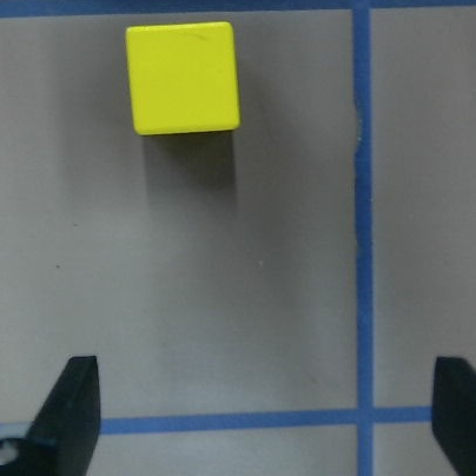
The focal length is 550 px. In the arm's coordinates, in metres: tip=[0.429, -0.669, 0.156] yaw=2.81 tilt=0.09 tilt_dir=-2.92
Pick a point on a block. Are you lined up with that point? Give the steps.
Block: pixel (180, 64)
Spot straight below the gripper: (220, 215)
Offset right in the picture ≈ -0.020 m
Offset up in the picture ≈ 0.082 m
Picture right, in the arm's axes = (cos(yaw), sin(yaw)) = (cos(2.81), sin(2.81)) = (-0.946, 0.326)
Picture up, in the arm's axes = (-sin(yaw), cos(yaw)) = (-0.326, -0.946)
Move = offset right × picture right + offset up × picture up = -0.020 × (-0.946, 0.326) + 0.082 × (-0.326, -0.946) = (-0.008, -0.084) m
Goal = tip + move = (0.429, -0.669) + (-0.008, -0.084) = (0.421, -0.753) m
Distance to move = √((-0.008)² + (-0.084)²) = 0.084 m
Lined up (within 0.02 m)? 0.084 ≥ 0.02, so no
